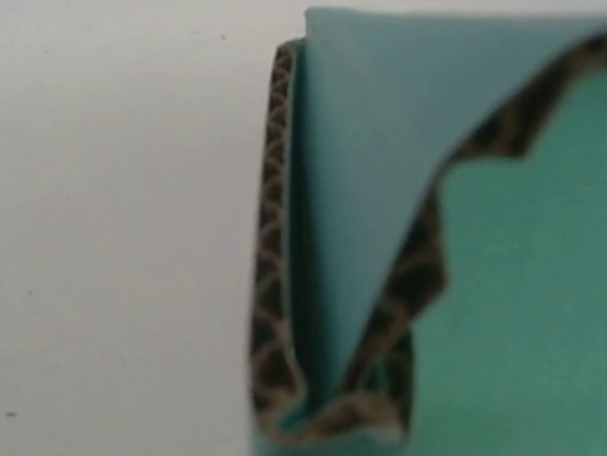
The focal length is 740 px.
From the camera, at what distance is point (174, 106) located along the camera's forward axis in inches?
9.55

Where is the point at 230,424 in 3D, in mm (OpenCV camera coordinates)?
(-20, 53, 196)

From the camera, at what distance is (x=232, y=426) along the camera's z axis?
196 millimetres

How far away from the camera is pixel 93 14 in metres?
0.252

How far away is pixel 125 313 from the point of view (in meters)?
0.203

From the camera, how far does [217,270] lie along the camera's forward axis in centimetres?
21.7

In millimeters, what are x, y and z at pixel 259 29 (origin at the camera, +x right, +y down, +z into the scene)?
(-16, -72, 270)

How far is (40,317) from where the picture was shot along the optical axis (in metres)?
0.195

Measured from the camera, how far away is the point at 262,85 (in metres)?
0.257

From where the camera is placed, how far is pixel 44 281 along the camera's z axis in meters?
0.201

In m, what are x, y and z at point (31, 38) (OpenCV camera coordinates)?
(-0.089, -0.062, 0.240)

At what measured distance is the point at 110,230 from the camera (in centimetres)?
21.4
